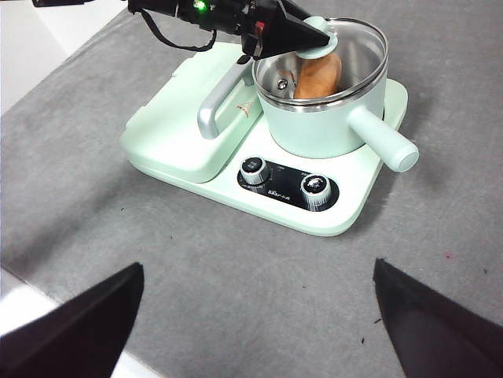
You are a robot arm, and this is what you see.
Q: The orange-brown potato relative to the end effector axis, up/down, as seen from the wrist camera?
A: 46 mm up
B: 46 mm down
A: A
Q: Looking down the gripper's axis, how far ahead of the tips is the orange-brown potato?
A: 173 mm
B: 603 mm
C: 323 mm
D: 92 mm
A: C
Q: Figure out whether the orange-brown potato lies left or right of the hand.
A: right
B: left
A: A
